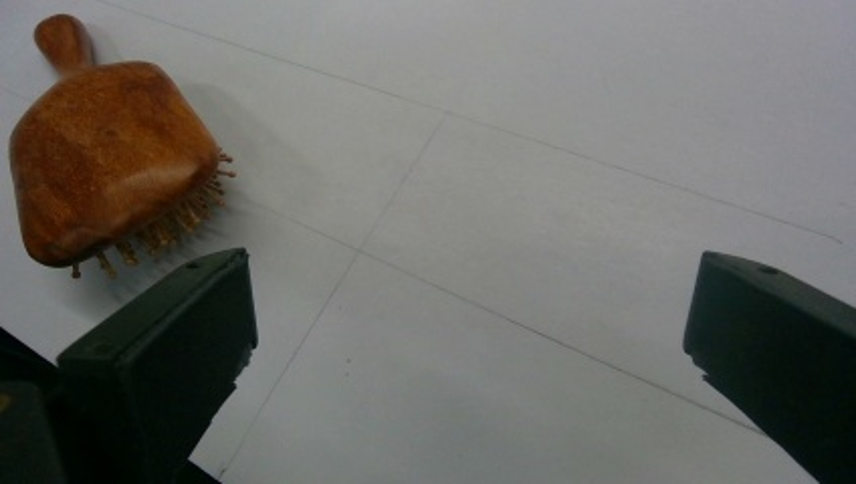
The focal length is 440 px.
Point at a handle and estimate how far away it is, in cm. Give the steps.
Pixel: (63, 43)
Edges: (46, 53), (85, 33)
Size in the image = sqrt((85 - 46)**2 + (53 - 33)**2) = 44 px
True size ~ 2.6 cm
Distance from the camera = focal length * true size / size in the image = 440 * 2.6 / 44 = 26.0 cm
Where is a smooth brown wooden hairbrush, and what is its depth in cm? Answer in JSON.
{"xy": [118, 156], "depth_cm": 17.9}
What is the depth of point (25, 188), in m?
0.186
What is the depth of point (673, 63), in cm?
23.9
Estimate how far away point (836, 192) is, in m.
0.198
